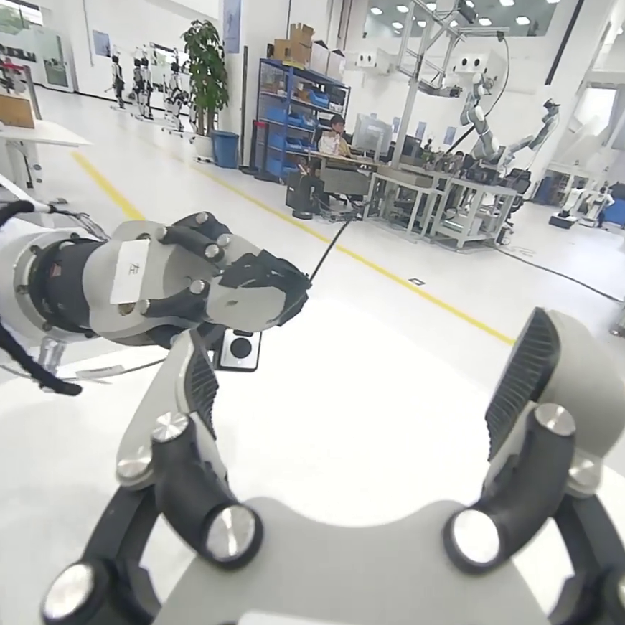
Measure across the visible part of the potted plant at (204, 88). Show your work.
Actual size ≈ 50.9 cm
Edge pixels: (191, 90), (226, 86)
Size in pixels = √((226 - 191)² + (90 - 86)²) = 35 px
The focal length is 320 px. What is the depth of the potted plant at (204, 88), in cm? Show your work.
Distance from the camera = focal length × actual size / size in pixels = 320 × 50.9 / 35 = 465.4 cm
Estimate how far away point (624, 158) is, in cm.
515.0
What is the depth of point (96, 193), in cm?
296.9
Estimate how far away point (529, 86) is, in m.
4.93
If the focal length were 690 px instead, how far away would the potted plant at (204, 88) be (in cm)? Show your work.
Distance from the camera = focal length × actual size / size in pixels = 690 × 50.9 / 35 = 1003.5 cm
